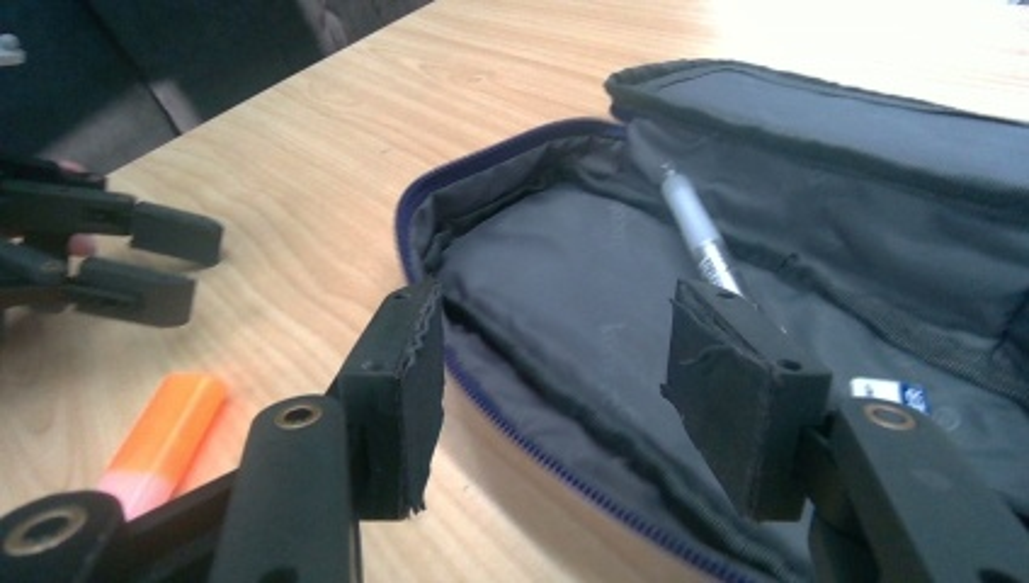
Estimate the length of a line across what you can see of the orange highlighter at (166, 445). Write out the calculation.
Real size ≈ 2.4 cm
Edge pixels: (135, 426), (191, 460)
Size in the image = √((191 - 135)² + (460 - 426)²) = 66 px
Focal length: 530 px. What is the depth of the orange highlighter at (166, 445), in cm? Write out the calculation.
Distance = focal length × real size / size in the image = 530 × 2.4 / 66 = 19.3 cm
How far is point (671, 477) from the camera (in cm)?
14.4
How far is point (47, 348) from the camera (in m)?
0.257
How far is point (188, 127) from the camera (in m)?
1.016
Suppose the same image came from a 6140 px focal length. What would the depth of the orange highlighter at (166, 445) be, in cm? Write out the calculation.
Distance = focal length × real size / size in the image = 6140 × 2.4 / 66 = 223.3 cm
